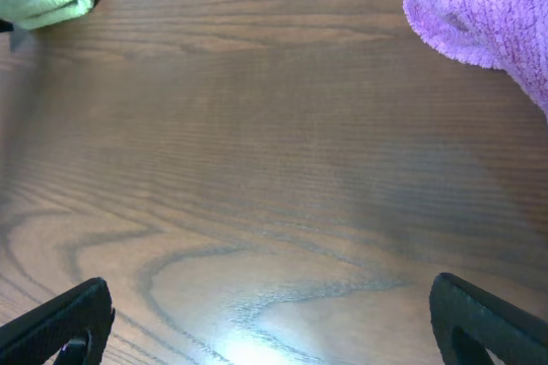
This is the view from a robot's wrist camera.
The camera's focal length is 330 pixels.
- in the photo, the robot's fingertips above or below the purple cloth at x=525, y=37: below
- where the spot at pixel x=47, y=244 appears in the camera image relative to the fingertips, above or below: above
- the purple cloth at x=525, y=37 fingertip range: 171 millimetres
